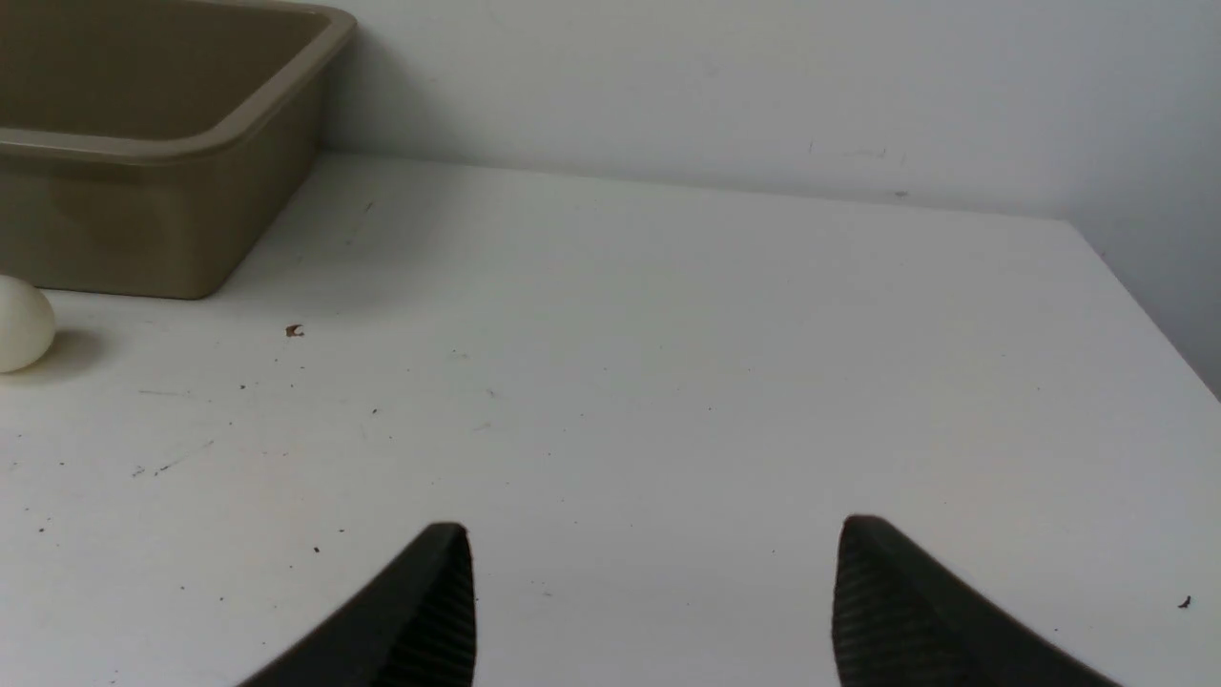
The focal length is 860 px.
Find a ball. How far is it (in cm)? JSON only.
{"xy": [27, 316], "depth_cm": 36.4}
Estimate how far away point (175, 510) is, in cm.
32.0
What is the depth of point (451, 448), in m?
0.358
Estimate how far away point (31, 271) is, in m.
0.412
